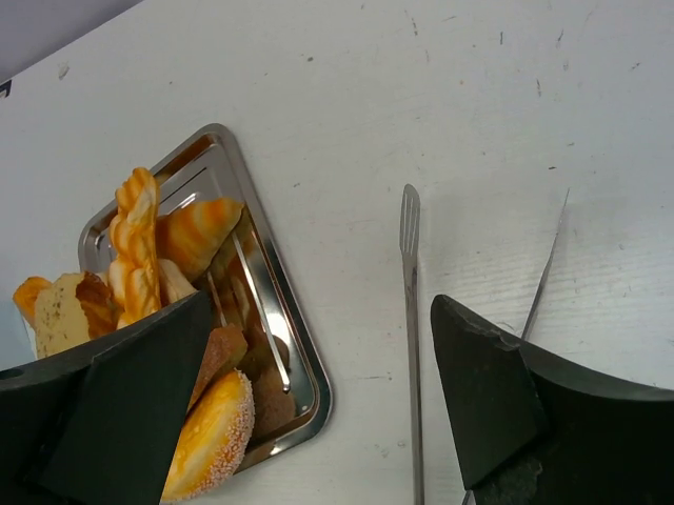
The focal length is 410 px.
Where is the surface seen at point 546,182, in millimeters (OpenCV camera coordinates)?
(155, -57, 305)

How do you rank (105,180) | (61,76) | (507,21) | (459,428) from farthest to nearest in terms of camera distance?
(61,76), (105,180), (507,21), (459,428)

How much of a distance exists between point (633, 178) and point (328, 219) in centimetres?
23.6

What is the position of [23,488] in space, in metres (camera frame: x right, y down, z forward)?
(-0.051, 0.038, 0.067)

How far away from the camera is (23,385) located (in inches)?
2.65

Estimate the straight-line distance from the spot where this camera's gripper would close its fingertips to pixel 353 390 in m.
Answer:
0.208

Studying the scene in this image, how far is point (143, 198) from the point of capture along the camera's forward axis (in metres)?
0.373

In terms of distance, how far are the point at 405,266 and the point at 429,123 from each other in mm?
127

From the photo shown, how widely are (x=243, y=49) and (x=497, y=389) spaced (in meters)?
0.498

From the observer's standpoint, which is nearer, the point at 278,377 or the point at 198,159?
the point at 278,377

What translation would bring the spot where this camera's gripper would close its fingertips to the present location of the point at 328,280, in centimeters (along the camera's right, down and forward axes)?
(-0.2, 0.3, 21.8)

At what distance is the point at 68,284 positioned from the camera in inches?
13.42

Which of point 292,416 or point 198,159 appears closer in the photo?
point 292,416

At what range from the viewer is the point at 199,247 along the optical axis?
1.339ft

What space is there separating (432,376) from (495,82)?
0.800 feet

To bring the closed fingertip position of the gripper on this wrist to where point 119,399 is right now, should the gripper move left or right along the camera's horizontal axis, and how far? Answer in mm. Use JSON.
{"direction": "left", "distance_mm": 41}

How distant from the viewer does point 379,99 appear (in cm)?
38.4

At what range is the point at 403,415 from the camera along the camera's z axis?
31.4cm

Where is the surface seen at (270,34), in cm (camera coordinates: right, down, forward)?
(-7.7, -25.6, 46.7)

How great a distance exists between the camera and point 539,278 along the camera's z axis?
0.962 ft

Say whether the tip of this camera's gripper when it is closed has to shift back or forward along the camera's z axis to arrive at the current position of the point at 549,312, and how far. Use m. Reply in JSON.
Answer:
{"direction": "forward", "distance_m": 0.137}

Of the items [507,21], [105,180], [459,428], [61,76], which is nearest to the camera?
[459,428]

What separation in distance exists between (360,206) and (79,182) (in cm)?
43.2

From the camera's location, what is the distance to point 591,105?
304 millimetres

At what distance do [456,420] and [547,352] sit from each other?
1.65 inches

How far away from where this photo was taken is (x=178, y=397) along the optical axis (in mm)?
122

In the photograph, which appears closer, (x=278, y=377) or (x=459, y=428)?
(x=459, y=428)
